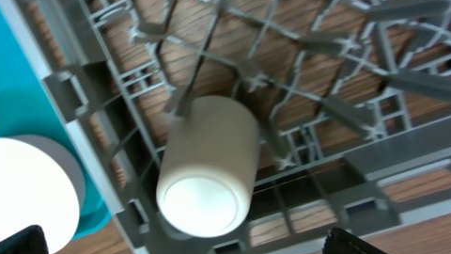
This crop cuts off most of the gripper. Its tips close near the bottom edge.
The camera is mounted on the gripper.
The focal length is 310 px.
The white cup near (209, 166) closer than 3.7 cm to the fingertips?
No.
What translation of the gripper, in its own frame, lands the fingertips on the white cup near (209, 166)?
Right 1.4 cm, down 2.0 cm and forward 7.9 cm.
